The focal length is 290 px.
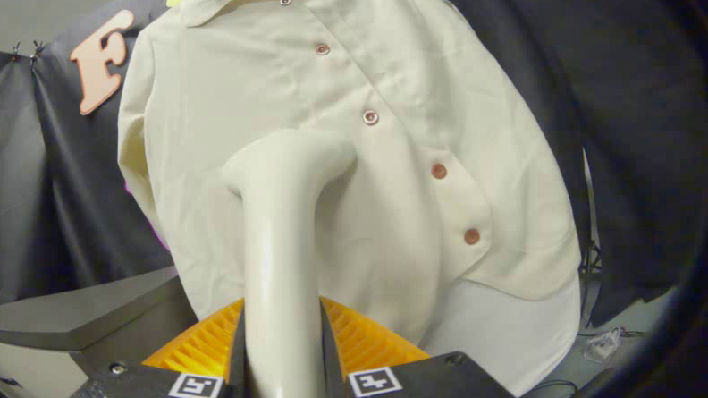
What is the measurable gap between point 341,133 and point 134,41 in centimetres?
75.9

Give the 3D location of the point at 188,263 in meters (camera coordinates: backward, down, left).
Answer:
(-0.219, 0.068, 0.140)

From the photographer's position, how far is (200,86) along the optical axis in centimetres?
24.4

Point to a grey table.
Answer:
(65, 319)

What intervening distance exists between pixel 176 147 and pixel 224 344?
0.22 metres

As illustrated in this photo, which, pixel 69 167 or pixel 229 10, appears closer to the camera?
pixel 229 10

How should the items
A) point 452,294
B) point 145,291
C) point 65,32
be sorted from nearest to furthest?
point 145,291 < point 452,294 < point 65,32

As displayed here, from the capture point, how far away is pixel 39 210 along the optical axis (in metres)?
0.39

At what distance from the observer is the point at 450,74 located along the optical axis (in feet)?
0.89

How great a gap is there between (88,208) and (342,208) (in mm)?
697

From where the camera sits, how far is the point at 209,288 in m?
0.22

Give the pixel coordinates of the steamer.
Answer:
(280, 273)

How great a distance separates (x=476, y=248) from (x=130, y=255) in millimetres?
719

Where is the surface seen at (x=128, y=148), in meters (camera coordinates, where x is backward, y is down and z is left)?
(-0.223, -0.055, 0.221)

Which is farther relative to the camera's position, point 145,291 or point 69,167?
point 69,167

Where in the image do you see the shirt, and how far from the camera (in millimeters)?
(334,112), 254 millimeters

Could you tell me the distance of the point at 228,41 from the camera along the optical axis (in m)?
0.25

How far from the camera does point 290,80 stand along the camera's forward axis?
25.5 centimetres

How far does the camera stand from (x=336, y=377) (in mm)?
76

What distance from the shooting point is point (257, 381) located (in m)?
0.09
